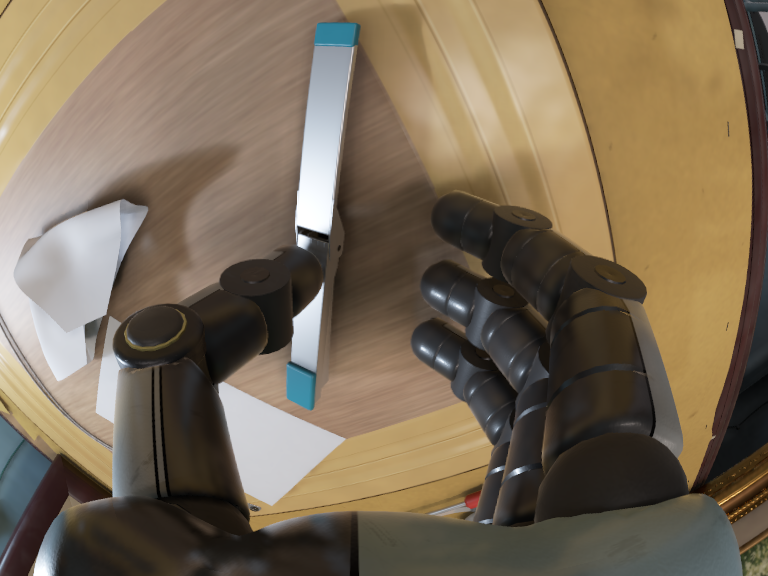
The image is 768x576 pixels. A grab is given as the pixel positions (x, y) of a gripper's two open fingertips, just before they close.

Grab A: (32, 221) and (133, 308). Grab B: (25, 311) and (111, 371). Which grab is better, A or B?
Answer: A

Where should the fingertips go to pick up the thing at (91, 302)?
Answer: [[28, 235], [130, 318]]

